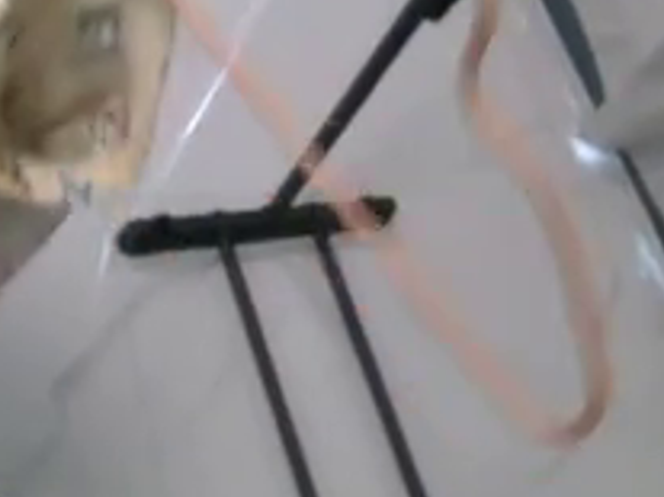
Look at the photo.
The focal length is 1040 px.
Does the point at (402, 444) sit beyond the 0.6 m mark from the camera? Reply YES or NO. YES
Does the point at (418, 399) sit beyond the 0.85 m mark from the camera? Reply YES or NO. YES
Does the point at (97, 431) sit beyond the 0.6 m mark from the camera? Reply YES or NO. YES
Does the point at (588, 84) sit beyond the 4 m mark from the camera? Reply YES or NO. NO
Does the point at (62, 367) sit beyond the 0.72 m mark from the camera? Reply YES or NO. YES
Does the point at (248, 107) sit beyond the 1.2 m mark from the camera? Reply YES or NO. YES
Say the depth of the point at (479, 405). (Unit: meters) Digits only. 1.42
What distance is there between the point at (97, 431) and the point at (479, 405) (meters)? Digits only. 0.52
